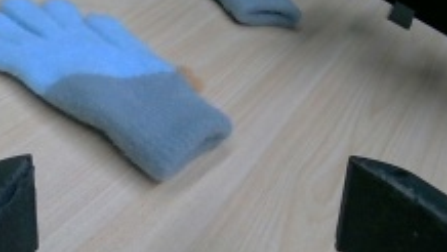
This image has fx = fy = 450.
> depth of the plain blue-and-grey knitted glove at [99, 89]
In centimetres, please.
19.0 centimetres
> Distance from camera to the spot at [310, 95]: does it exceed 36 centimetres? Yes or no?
No
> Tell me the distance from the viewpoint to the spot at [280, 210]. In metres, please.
0.207 metres
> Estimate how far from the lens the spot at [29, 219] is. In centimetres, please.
8.7 centimetres
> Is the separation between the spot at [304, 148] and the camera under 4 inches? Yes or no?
No
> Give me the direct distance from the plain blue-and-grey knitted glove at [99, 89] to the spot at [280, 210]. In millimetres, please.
97 millimetres
